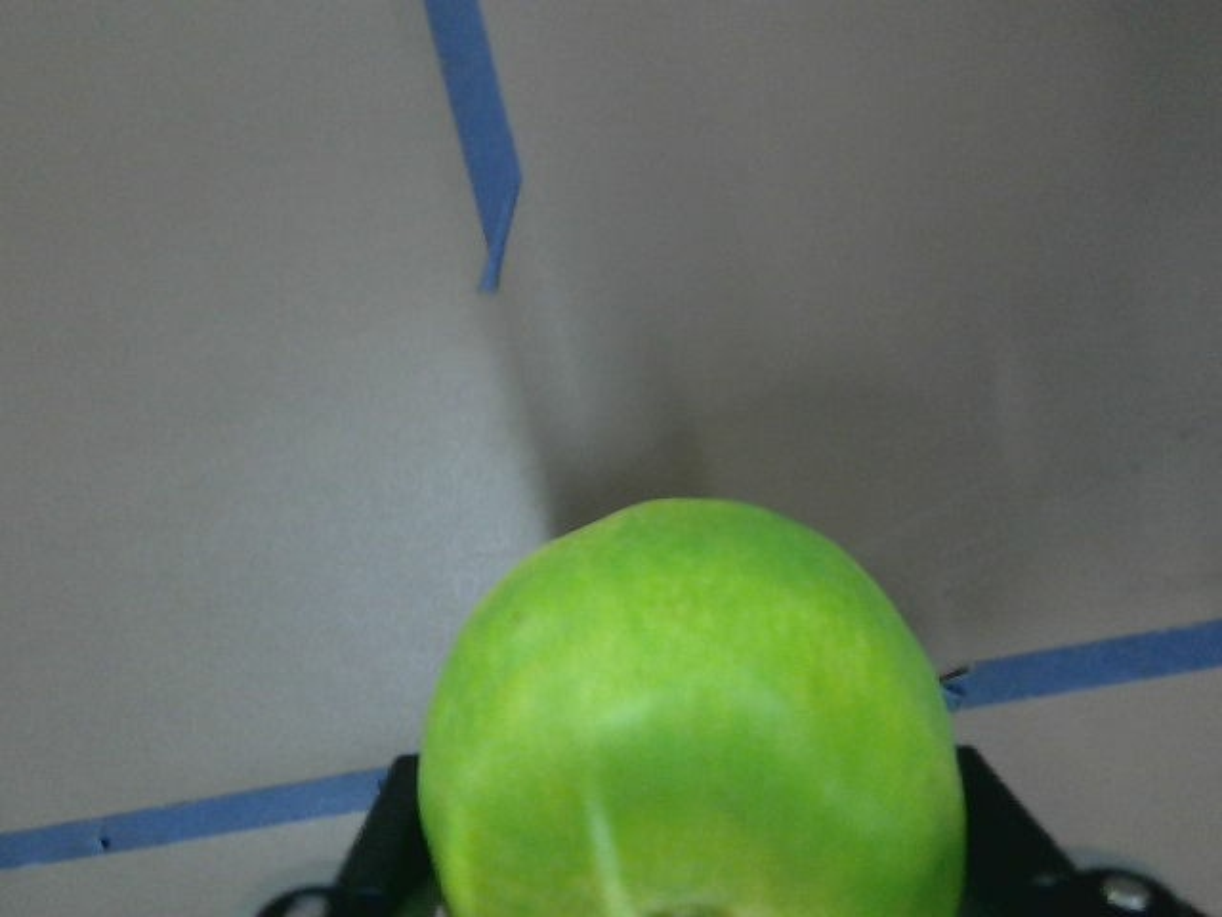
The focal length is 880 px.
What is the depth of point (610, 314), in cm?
16.9
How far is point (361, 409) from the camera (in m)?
0.180
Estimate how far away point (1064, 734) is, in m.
0.176
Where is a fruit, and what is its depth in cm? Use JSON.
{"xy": [690, 721], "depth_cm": 11.1}
